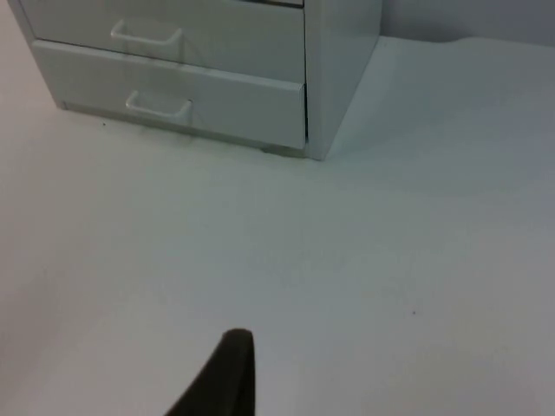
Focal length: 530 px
the spot at (321, 115) distance to camera (mm): 526
more distant of the spot at (35, 329) / the spot at (33, 25): spot at (33, 25)
depth reading for the spot at (499, 80) (mm): 643
